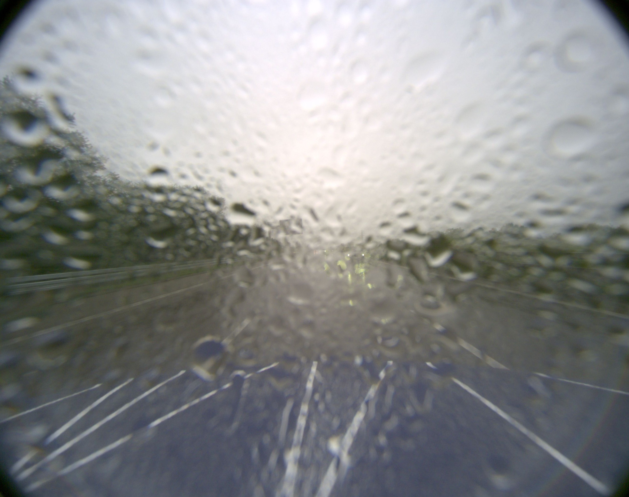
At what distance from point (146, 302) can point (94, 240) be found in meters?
10.3

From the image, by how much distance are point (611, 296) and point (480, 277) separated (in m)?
4.50

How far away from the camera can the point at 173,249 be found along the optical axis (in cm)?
3099

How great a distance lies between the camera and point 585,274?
6.05 m

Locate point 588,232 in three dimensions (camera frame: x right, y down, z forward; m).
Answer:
(60.91, -4.21, 49.24)

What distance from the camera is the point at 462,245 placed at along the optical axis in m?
12.2

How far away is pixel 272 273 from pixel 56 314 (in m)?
10.1

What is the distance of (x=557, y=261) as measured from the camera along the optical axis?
698 cm

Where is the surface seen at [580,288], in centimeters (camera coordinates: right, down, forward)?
(714, 100, 595)

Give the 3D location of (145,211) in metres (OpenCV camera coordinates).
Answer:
(-22.40, -5.16, 29.13)

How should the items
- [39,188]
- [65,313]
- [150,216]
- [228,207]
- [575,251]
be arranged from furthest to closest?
[228,207], [150,216], [39,188], [575,251], [65,313]

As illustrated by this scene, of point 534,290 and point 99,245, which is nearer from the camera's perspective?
point 534,290

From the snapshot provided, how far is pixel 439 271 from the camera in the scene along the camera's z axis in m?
12.9

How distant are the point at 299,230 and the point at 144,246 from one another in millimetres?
31622

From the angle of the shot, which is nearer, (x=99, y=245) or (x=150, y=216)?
(x=99, y=245)

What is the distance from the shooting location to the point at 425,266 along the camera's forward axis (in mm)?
15138

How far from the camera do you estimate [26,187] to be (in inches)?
528

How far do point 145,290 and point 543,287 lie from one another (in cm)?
1527

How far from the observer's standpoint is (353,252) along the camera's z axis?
999 inches

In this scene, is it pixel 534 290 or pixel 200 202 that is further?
pixel 200 202

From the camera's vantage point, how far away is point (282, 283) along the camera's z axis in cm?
1050

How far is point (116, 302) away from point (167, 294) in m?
1.53

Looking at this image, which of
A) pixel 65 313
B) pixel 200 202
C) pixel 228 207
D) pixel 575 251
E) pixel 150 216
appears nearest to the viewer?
pixel 65 313
